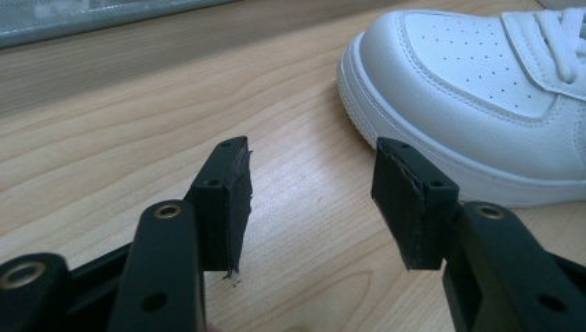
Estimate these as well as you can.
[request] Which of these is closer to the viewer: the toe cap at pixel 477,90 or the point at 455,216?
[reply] the point at 455,216
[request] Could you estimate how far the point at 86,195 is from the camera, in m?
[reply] 0.129 m
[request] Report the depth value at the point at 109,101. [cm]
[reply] 15.4 cm
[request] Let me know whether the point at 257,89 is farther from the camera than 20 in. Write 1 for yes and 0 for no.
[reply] 0
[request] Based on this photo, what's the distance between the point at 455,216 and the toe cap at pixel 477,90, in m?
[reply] 0.095 m
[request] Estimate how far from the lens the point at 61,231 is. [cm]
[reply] 12.0 cm
